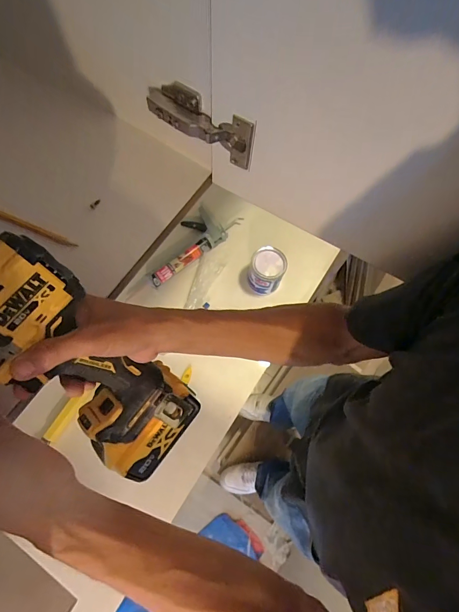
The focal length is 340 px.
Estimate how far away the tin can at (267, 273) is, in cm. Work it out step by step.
Opposite edges: (267, 246), (267, 295)
Real span ~ 14.9 cm
Span in the image = 295 - 246 = 49 px
Depth = focal length * real span / span in the image = 340 * 14.9 / 49 = 103.4 cm
